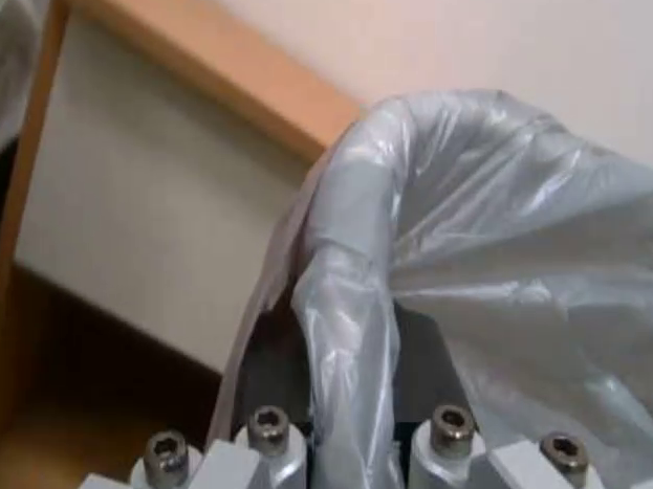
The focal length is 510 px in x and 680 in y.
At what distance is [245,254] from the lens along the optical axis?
366 mm

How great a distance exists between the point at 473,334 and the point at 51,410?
1.777 feet

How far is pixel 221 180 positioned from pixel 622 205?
25.6cm

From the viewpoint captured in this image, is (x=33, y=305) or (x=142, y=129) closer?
(x=142, y=129)

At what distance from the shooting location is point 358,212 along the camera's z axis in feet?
0.350

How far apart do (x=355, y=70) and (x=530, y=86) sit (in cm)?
23.1

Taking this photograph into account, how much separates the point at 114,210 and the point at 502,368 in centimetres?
28.1

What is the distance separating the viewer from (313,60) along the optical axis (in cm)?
66.1

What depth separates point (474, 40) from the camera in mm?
678

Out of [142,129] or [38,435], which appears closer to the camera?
[142,129]

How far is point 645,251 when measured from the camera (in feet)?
0.502

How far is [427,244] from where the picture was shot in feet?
0.472

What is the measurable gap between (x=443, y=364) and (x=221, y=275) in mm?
276

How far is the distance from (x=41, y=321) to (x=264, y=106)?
1.062 feet

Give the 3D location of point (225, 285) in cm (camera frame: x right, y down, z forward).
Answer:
(-7.5, 2.3, 37.1)

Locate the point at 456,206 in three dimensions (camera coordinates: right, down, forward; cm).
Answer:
(3.4, -0.7, 14.0)

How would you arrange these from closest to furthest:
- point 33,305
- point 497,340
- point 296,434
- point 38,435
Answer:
point 296,434 < point 497,340 < point 33,305 < point 38,435

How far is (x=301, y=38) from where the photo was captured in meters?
0.653

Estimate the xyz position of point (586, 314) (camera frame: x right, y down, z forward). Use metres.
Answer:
(0.076, 0.016, 0.155)

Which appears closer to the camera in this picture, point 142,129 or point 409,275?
point 409,275

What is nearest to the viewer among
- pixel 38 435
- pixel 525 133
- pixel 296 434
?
pixel 296 434

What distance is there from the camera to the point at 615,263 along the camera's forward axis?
15.4 cm

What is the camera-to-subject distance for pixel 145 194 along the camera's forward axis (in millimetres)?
348
